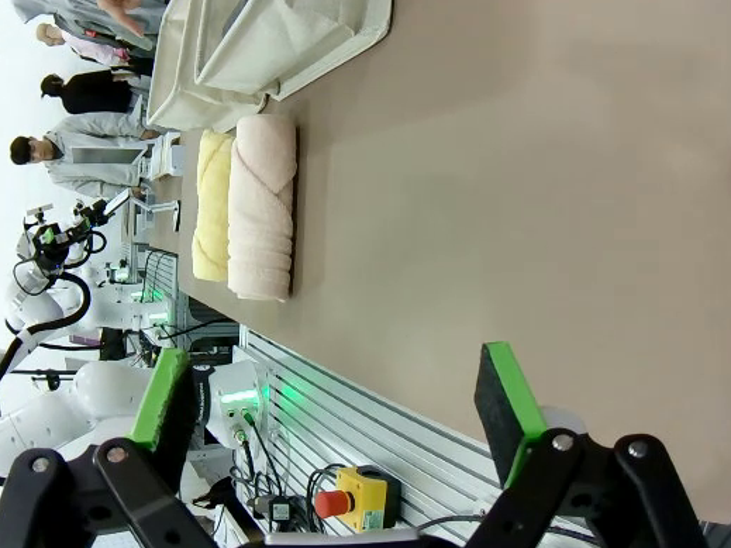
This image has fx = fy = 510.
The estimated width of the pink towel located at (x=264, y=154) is 0.07 metres.
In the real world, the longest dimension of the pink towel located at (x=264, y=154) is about 0.21 metres.
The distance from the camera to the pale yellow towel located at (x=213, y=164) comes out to 0.71 metres.
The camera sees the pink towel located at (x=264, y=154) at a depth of 0.56 metres.
